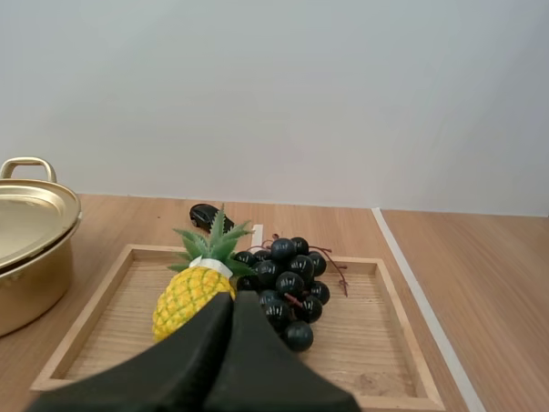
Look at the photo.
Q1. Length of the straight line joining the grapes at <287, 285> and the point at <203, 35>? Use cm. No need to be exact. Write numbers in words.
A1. thirty centimetres

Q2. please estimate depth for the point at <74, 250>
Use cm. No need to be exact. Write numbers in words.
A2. thirty-eight centimetres

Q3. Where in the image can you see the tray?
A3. <101, 346>

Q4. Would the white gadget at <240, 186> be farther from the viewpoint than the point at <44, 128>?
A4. no white gadget in this image

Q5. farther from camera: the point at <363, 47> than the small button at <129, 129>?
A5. no small button in view

